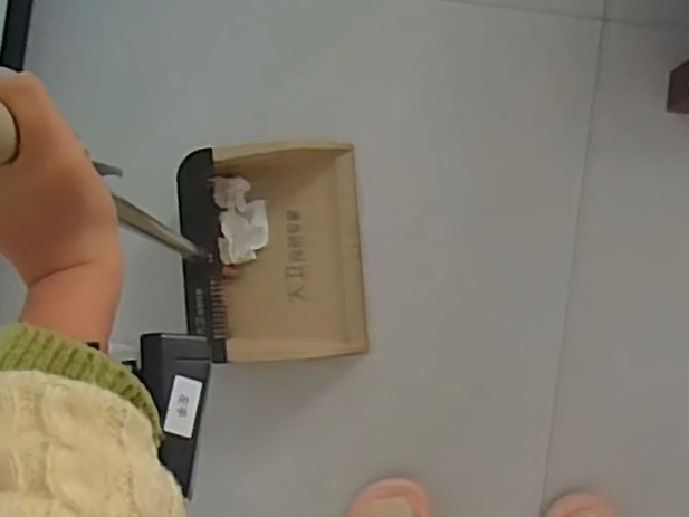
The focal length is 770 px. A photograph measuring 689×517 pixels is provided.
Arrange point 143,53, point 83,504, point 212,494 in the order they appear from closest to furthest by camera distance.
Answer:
point 83,504 < point 212,494 < point 143,53

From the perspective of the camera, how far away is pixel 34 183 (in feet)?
0.99

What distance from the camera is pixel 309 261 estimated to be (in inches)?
42.51

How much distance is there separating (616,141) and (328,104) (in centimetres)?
44.1

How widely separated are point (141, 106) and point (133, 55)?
0.08 metres

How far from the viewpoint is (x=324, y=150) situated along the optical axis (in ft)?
3.50

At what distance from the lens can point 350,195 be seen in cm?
108.6

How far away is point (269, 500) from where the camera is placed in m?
1.11

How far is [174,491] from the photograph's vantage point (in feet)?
0.92

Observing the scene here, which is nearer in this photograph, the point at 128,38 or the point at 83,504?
the point at 83,504

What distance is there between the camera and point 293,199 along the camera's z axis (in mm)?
1077

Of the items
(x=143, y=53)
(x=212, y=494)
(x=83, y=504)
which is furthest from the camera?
(x=143, y=53)

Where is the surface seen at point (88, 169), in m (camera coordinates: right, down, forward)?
(-0.107, -0.037, 0.316)

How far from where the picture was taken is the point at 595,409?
1.25 m

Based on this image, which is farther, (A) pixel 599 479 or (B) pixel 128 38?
(A) pixel 599 479

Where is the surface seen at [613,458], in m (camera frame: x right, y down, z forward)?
(0.426, 0.319, 1.259)

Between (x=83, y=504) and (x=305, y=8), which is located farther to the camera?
(x=305, y=8)

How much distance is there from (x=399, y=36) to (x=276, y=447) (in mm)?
662

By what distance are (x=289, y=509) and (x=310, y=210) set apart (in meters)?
0.44

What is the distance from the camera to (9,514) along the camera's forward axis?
0.23 metres

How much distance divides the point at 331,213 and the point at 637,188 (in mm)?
464

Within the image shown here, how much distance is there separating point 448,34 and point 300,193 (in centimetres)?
36.8

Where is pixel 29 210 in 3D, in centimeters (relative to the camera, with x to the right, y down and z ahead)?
(-12.9, -2.0, 30.6)
